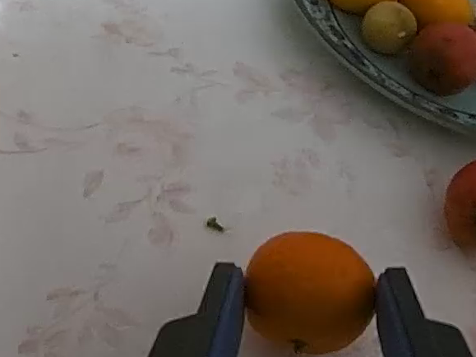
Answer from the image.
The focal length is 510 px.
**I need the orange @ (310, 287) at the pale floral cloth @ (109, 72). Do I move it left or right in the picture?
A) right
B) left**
B)

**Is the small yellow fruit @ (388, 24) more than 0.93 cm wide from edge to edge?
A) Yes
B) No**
A)

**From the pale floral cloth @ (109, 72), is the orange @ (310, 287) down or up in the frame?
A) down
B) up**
A)

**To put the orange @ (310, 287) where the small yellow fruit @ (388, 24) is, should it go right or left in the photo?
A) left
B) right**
B)

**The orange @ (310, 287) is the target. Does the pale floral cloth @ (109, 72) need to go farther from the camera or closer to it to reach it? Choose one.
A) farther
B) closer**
B)

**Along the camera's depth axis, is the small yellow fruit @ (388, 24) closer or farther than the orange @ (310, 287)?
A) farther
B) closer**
A)

